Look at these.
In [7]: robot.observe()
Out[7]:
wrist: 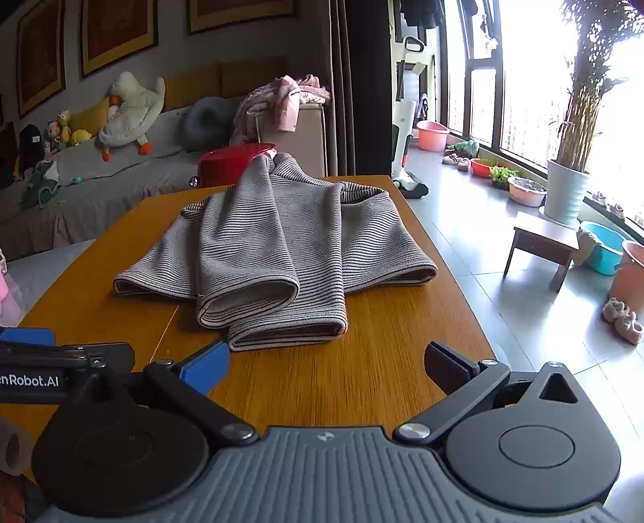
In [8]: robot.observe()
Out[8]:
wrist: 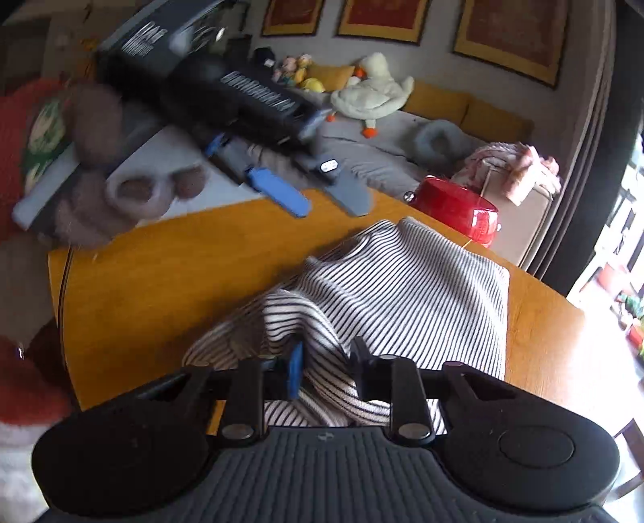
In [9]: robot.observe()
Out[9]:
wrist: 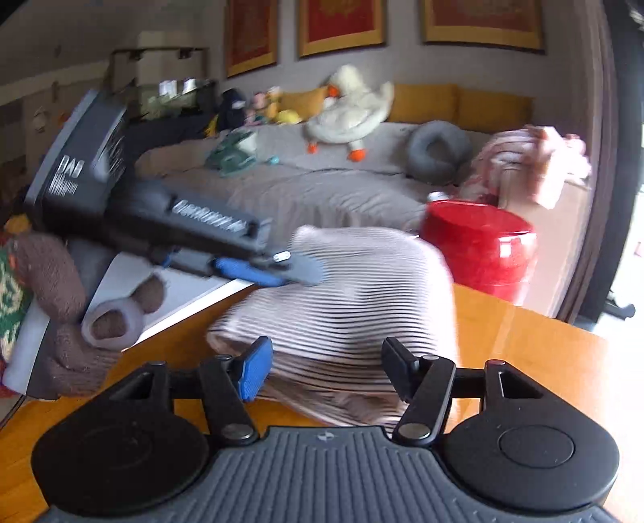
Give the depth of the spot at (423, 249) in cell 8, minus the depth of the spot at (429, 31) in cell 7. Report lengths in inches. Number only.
-103.4
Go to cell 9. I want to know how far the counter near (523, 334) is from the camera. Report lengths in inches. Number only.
10.3
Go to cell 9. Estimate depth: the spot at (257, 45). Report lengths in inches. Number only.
75.0
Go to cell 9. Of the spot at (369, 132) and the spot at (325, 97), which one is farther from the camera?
spot at (325, 97)
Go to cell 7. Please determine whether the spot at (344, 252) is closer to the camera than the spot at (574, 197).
Yes
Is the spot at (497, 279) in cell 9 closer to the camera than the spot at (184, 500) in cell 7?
No
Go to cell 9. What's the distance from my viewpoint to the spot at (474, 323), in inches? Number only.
11.2
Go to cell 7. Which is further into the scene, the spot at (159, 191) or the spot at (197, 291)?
spot at (159, 191)
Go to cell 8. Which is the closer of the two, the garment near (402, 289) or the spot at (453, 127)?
garment near (402, 289)
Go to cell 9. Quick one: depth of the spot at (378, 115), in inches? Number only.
56.7
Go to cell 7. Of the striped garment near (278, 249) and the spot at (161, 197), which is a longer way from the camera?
spot at (161, 197)
